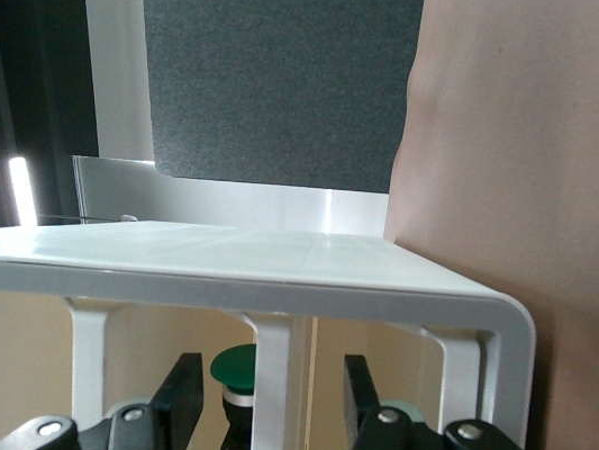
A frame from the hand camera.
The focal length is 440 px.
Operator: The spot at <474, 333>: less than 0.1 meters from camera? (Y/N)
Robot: N
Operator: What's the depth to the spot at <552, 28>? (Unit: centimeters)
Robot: approx. 16.5 centimeters
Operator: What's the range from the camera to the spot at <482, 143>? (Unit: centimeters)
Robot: approx. 23.2 centimeters
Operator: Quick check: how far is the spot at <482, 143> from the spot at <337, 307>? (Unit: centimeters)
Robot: approx. 14.0 centimeters
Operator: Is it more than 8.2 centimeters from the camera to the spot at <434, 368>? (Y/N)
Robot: Y
